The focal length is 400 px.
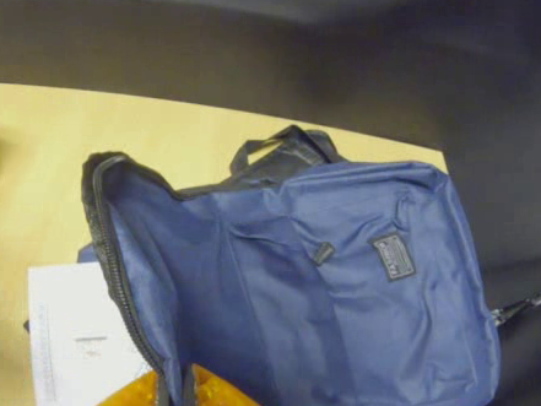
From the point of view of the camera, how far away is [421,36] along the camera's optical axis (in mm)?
400

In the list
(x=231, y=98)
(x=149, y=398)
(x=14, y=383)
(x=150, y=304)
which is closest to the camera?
(x=149, y=398)

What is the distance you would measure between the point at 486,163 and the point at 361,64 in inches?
10.12

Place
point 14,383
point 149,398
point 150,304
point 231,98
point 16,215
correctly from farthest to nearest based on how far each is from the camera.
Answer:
point 231,98 → point 16,215 → point 14,383 → point 150,304 → point 149,398

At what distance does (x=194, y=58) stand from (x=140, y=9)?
10.1 centimetres

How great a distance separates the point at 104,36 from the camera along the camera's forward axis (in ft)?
1.475

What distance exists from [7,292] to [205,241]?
0.909 feet

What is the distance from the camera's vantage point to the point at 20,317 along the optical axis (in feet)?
1.096

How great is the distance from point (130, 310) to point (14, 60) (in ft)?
1.887

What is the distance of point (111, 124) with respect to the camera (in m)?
0.515

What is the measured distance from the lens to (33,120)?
19.68 inches

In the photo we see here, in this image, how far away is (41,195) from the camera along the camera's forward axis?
42.7cm

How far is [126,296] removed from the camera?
137 mm

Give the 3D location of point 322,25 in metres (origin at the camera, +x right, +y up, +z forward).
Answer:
(0.067, 0.222, 0.411)

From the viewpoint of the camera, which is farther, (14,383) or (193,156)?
(193,156)

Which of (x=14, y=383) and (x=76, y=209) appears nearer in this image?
(x=14, y=383)

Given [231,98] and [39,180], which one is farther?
[231,98]

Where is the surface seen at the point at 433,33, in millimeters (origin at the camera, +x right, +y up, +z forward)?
(193, 212, 393)

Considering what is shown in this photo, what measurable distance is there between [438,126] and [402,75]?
0.361ft

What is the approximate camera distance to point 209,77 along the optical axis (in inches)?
20.21

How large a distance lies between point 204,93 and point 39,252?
32.5 centimetres

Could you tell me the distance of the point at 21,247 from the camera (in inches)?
14.99

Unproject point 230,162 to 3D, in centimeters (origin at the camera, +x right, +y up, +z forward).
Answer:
(-4.9, 5.9, 50.9)
